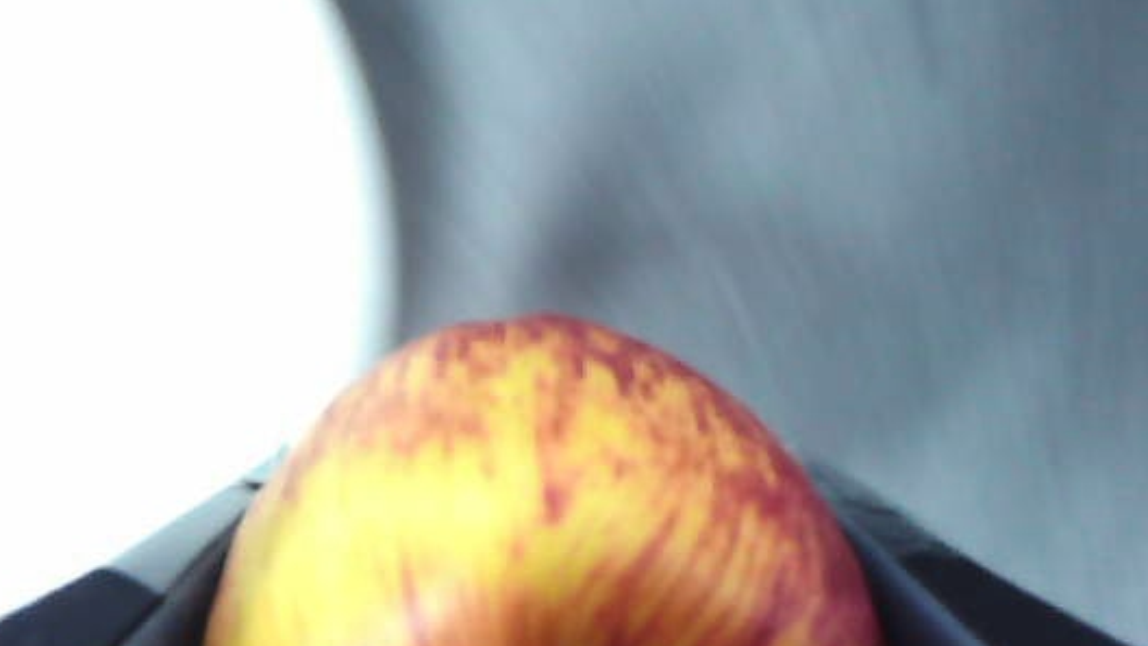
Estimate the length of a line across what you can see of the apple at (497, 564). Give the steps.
Actual span ≈ 5.9 cm
Endpoints: (227, 564), (857, 564)
Span in pixels = 857 − 227 = 630 px
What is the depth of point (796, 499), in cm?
9.2
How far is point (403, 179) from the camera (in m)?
0.190
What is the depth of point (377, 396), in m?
0.094
